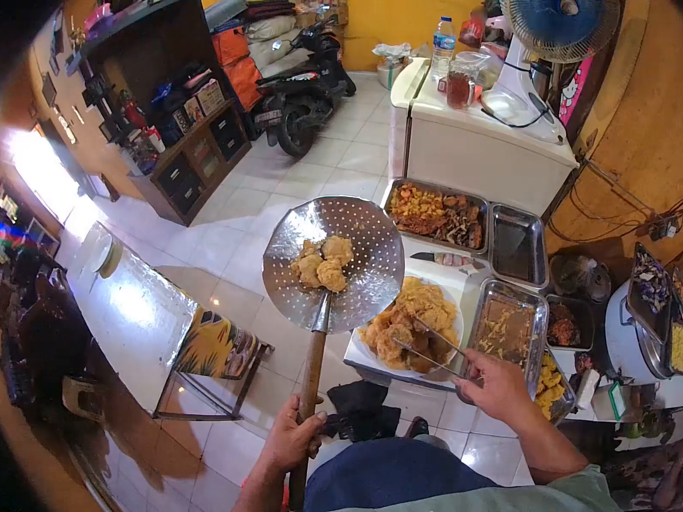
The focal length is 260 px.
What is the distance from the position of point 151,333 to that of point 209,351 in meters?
0.251

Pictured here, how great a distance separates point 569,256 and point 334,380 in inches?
48.38

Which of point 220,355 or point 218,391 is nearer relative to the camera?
point 220,355

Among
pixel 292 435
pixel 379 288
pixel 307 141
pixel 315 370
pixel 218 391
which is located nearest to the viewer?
pixel 292 435

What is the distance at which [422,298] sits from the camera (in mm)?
469

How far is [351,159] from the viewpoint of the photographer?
2.048 metres

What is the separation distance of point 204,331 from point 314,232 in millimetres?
657

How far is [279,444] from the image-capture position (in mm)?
281

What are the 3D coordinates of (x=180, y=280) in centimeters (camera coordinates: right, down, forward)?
(-118.7, 16.6, 165.4)

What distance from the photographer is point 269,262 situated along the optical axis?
0.467 metres

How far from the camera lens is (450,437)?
1.016 meters

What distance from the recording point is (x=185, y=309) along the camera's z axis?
2.660 feet

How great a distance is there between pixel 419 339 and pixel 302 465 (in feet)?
1.010

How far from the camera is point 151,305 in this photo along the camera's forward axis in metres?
0.846

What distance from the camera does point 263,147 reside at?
2.315 m

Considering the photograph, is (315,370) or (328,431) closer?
(315,370)

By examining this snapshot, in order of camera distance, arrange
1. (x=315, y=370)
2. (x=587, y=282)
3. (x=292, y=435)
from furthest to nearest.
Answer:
1. (x=587, y=282)
2. (x=315, y=370)
3. (x=292, y=435)

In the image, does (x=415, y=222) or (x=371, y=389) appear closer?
(x=415, y=222)

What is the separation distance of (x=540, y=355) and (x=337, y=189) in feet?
5.488

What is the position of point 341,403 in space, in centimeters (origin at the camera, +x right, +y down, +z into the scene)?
(-1.4, 74.2, 117.9)

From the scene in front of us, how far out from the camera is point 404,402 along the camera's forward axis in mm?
1136

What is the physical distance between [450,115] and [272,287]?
1.794ft

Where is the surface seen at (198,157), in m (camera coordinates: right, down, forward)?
(-1.162, -0.792, 1.785)
